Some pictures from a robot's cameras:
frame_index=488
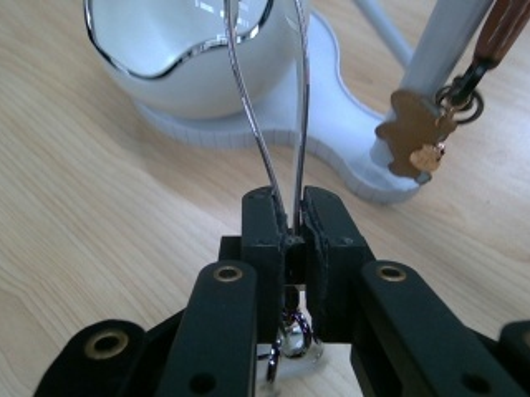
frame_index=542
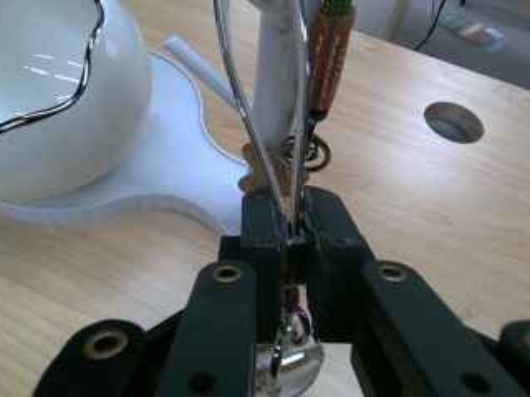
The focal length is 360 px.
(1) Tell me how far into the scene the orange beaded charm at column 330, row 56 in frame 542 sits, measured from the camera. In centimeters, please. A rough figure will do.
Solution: approx. 12 cm
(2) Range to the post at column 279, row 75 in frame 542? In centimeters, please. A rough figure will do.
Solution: approx. 13 cm
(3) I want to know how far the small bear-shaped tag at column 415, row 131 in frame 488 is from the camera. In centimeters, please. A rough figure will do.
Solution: approx. 18 cm
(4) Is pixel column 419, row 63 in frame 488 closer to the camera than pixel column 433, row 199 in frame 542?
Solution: yes
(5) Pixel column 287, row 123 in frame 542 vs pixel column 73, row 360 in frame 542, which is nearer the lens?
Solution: pixel column 73, row 360 in frame 542
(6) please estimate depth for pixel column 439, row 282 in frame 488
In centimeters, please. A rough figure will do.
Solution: approx. 21 cm
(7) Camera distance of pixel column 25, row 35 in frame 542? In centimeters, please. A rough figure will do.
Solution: approx. 22 cm
